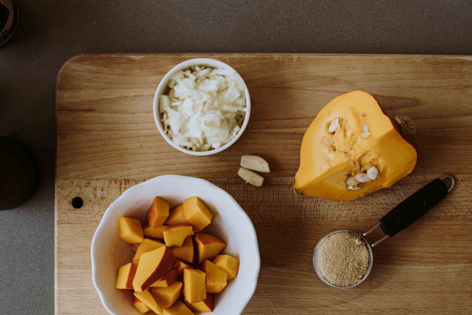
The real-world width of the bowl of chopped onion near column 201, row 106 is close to 9 cm.
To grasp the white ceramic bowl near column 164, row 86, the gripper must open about 9 cm.
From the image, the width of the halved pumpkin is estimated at 11 cm.
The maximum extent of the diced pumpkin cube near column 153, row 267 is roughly 5 cm.
